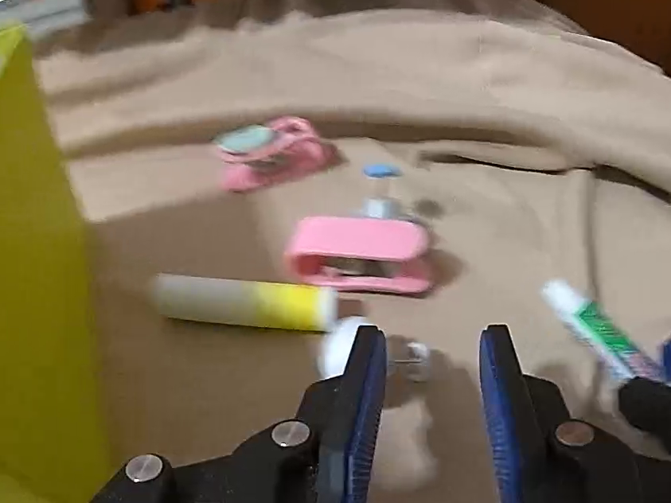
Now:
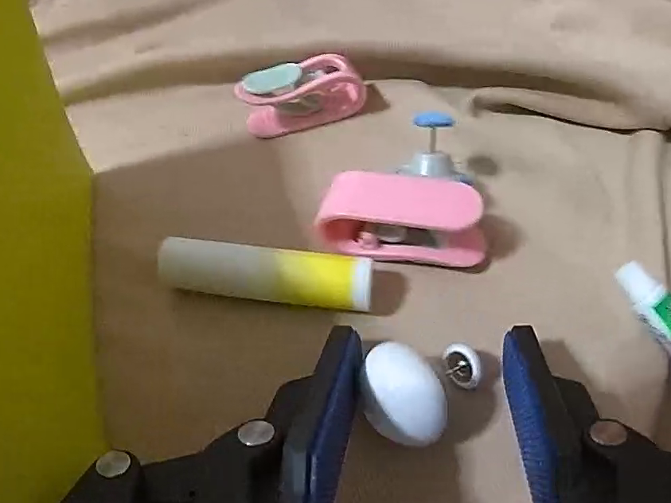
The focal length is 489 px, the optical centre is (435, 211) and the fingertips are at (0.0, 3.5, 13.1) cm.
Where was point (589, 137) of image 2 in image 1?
[523, 179]
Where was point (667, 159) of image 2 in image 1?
[595, 193]
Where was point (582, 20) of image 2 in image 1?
[517, 75]
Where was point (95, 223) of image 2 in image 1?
[93, 265]
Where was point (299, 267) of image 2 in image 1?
[274, 296]
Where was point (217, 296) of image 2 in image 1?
[204, 323]
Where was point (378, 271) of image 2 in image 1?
[339, 299]
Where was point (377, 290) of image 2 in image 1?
[340, 314]
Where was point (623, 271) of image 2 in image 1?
[548, 287]
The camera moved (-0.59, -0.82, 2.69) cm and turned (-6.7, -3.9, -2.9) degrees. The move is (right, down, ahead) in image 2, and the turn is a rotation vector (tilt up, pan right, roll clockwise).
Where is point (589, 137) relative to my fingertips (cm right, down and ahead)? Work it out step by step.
In image 1: (523, 179)
Lens distortion: too large to triangulate
Depth ~ 19.6 cm
Right of the camera ~ 6.4 cm
Down from the camera ~ -3.1 cm
From the fingertips = (right, down, depth) - fingertips = (6.4, -3.1, 19.6) - (0.0, 3.5, 13.1) = (6.4, -6.6, 6.5) cm
Between the fingers? no
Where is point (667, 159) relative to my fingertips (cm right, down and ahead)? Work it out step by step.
In image 1: (595, 193)
Lens distortion: too large to triangulate
Depth ~ 19.1 cm
Right of the camera ~ 9.9 cm
Down from the camera ~ -2.2 cm
From the fingertips = (right, down, depth) - fingertips = (9.9, -2.2, 19.1) - (0.0, 3.5, 13.1) = (9.9, -5.7, 6.0) cm
Between the fingers? no
